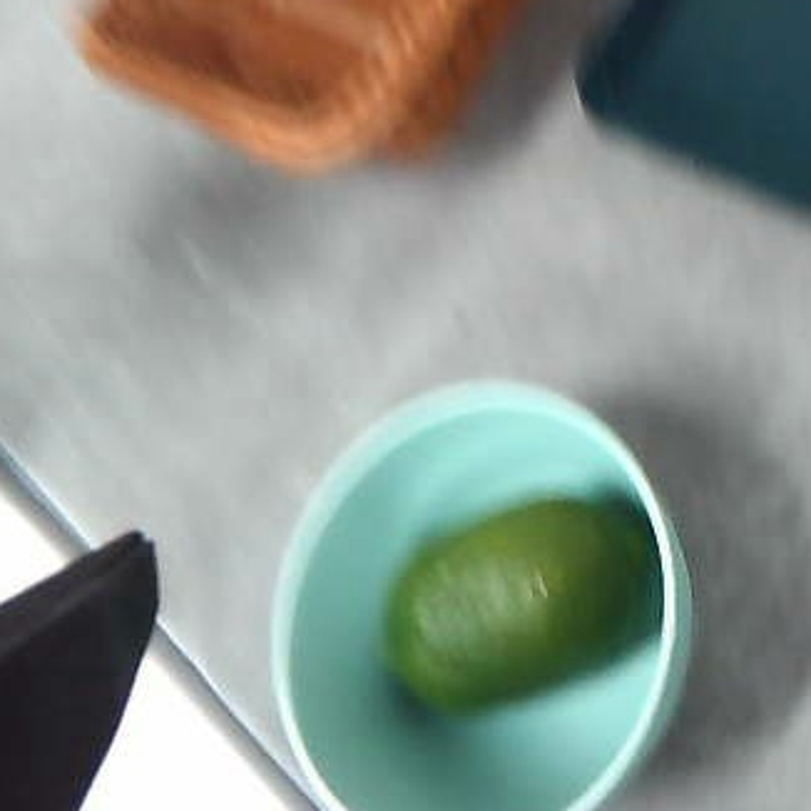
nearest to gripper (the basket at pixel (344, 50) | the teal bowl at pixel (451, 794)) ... the teal bowl
